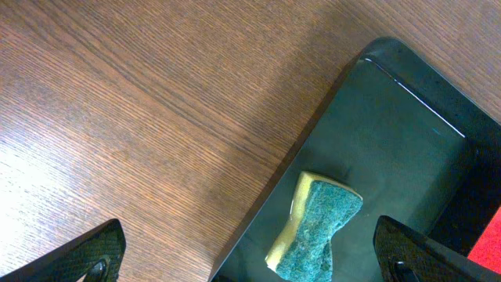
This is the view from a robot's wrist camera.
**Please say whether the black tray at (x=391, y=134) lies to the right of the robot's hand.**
Yes

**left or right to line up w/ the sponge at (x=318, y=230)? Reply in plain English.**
To line up with the sponge at (x=318, y=230), the gripper must shift right.

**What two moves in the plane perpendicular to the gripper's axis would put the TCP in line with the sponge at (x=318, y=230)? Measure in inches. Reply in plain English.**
The sideways and vertical offset from the gripper's axis to the sponge at (x=318, y=230) is 2.3 inches to the right and 3.7 inches down.

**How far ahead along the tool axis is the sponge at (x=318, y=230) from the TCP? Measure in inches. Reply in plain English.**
The approach depth from the fingertips to the sponge at (x=318, y=230) is about 3.6 inches.

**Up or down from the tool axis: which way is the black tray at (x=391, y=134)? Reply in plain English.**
In the gripper frame, pointing straight at the black tray at (x=391, y=134) requires the gripper to move down.

